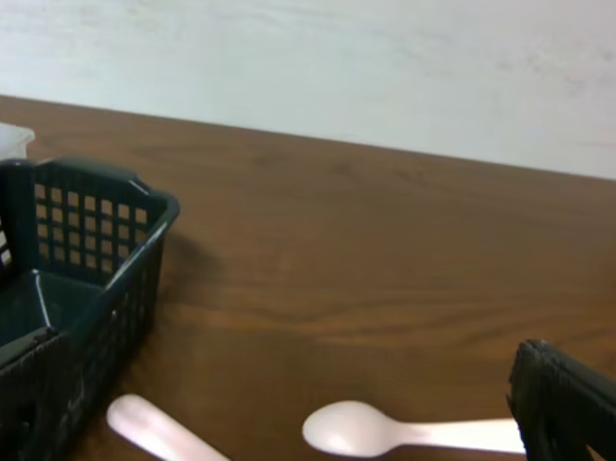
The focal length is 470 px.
**How far must you still advance to be level with the spoon at (348,430) (mm)? Reply in plain English.**
The along-axis distance from the fingertips to the spoon at (348,430) works out to 113 mm.

**Compute the up-down displacement of the spoon at (348,430) from the gripper's pointing axis in the tool frame. [mm] Reply in plain English.**
In the wrist view, the vertical jog that puts the tool tip in line with the spoon at (348,430) is 155 mm down.

**how much sideways and how much vertical for the gripper to target the white utensil at (137,418)
[mm] Reply in plain English.**
The alignment correction needed for the white utensil at (137,418) in the tool frame is 84 mm left and 145 mm down.

**I need to center on the spoon at (348,430). Shift left or right? Reply in plain English.**
Relative to the gripper, the spoon at (348,430) is on the right.

**How far must you still advance to be level with the white utensil at (137,418) (mm)? Reply in plain English.**
The remaining forward travel before the fingers are even with the white utensil at (137,418) is 110 mm.

